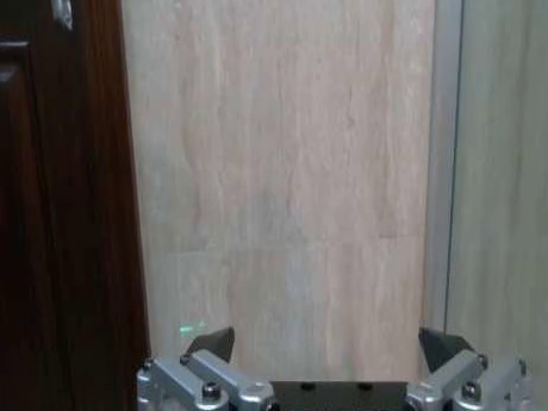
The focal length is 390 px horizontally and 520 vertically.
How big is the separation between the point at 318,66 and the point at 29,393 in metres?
0.712

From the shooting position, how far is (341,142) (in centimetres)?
62.4

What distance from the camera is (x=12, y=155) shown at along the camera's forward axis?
70.8 centimetres

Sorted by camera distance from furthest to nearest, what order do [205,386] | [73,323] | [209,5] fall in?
[73,323]
[209,5]
[205,386]

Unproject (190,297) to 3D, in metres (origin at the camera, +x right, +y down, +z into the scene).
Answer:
(-0.136, 0.114, 0.656)

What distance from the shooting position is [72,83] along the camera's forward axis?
688mm

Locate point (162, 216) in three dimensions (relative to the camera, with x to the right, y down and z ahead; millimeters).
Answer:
(-174, 13, 634)

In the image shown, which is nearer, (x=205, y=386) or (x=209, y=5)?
(x=205, y=386)

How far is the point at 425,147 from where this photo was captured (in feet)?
2.060

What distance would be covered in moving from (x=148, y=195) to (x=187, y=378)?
51.1 centimetres

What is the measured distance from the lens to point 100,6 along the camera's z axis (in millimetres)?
570

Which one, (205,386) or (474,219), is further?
(474,219)

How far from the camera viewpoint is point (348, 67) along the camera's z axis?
60.6 cm

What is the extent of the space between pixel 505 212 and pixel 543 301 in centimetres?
10.0

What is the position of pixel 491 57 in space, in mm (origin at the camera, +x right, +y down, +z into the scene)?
(301, -154, 513)

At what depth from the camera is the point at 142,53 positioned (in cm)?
59.6

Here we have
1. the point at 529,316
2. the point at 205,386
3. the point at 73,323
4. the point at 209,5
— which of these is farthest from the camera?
the point at 73,323

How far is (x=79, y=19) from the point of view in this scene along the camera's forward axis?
0.579m

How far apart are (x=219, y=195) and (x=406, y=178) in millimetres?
309

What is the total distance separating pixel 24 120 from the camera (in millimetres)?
698

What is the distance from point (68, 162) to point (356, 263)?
20.39 inches

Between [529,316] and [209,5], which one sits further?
[209,5]

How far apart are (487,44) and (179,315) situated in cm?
56.6
